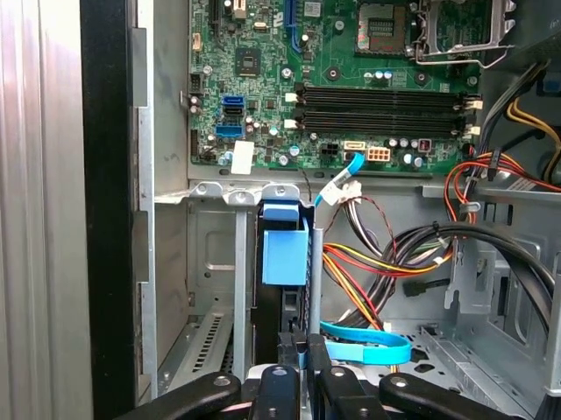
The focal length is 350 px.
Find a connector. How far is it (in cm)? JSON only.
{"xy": [377, 153], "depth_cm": 28.9}
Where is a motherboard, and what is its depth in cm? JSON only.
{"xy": [320, 82], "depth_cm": 29.1}
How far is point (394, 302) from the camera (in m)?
0.33
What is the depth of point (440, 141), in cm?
29.8
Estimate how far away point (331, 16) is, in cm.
28.6
